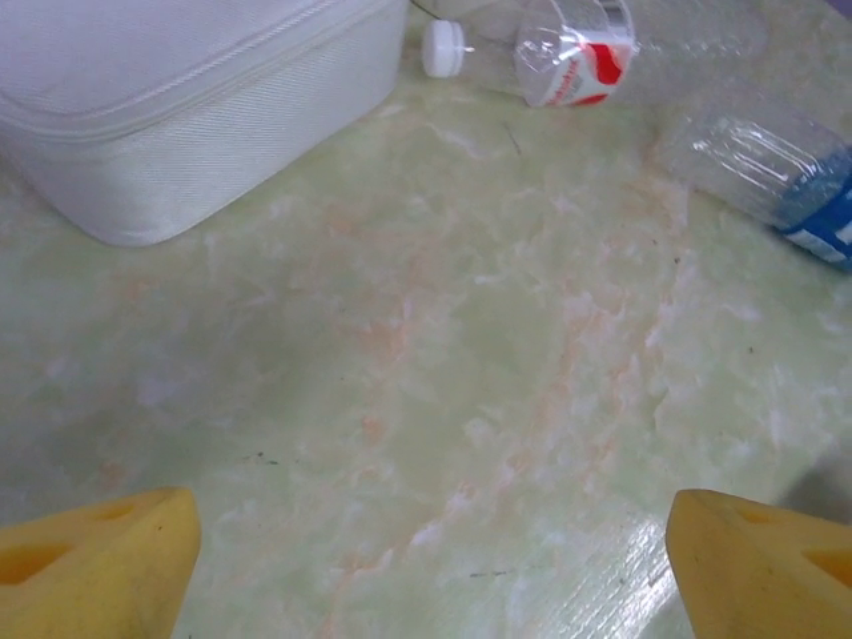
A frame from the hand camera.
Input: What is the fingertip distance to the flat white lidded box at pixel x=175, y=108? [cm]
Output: 20 cm.
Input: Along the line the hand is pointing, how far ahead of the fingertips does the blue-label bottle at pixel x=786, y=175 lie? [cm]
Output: 26 cm.
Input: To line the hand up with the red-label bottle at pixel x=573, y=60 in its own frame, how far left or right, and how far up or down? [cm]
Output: 8 cm to the right, then 6 cm up.
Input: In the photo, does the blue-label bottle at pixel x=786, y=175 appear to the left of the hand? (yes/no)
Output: No.
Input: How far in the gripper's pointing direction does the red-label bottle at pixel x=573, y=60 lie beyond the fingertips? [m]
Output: 0.28 m.
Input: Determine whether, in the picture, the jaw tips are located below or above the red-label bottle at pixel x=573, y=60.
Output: Below.
